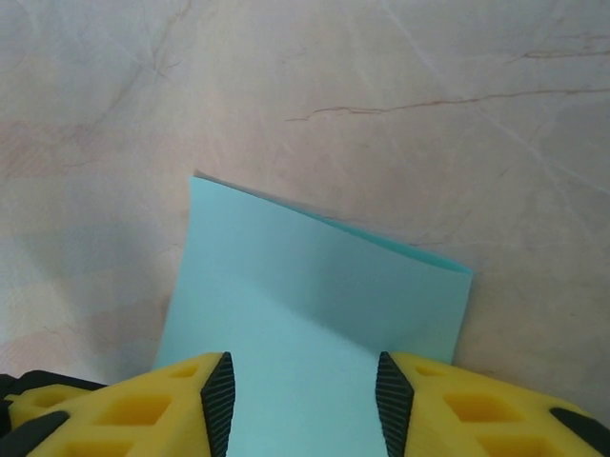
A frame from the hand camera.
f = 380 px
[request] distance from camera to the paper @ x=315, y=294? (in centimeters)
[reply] 10.3 cm
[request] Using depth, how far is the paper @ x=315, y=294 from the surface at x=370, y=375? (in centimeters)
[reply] 2.5 cm
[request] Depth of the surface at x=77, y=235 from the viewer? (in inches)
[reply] 7.7 in
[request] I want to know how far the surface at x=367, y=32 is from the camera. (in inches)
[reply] 3.3 in
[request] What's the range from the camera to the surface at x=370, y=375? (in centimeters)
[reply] 9.6 cm
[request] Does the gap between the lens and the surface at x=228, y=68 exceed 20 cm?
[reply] No
